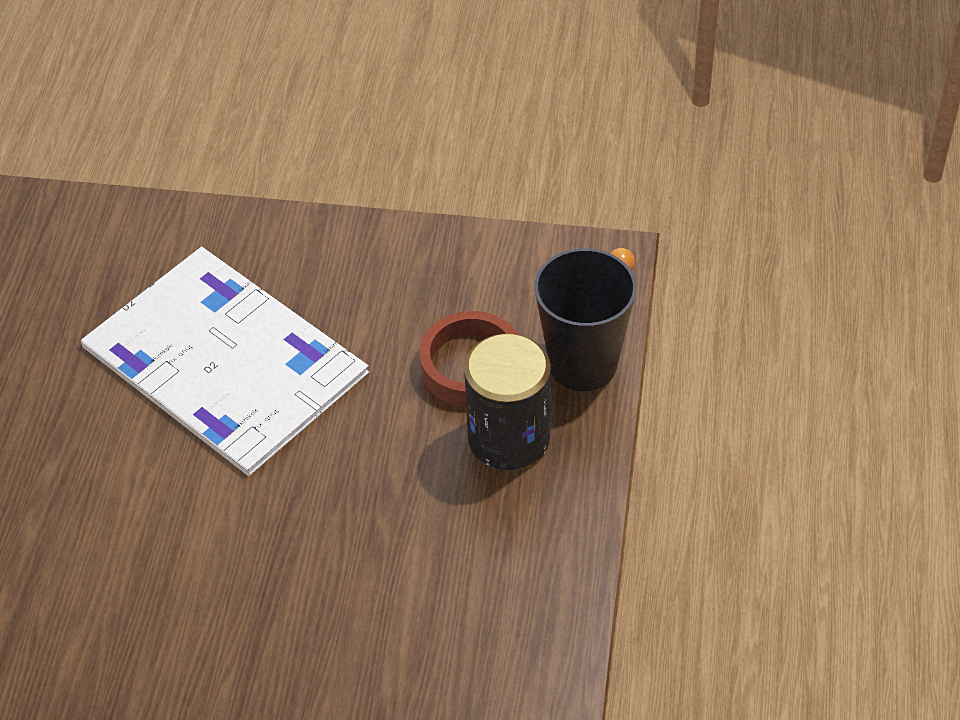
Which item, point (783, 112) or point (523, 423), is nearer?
point (523, 423)

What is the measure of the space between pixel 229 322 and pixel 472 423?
0.281 metres

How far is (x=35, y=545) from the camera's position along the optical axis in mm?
1624

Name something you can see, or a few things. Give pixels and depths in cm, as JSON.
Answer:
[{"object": "can", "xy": [508, 401], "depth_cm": 157.6}, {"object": "cup", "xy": [584, 299], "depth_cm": 171.3}]

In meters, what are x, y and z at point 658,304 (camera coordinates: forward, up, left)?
(2.681, 0.080, -0.257)

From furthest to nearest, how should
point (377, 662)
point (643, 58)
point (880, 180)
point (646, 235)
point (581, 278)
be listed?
point (643, 58) > point (880, 180) > point (646, 235) > point (581, 278) > point (377, 662)

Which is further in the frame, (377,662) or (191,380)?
(191,380)

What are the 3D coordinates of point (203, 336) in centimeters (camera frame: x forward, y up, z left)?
(175.2, 2.2, 26.0)

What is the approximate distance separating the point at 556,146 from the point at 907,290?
0.584 metres

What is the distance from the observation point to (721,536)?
2434 mm

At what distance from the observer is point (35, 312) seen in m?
1.789

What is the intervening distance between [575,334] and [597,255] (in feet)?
0.280

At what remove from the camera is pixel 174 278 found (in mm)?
1798

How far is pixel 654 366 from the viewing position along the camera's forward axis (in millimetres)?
2612

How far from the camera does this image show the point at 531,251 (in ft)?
5.975

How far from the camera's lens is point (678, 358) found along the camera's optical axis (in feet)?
8.593

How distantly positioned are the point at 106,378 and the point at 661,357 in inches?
42.16

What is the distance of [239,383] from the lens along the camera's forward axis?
1716mm
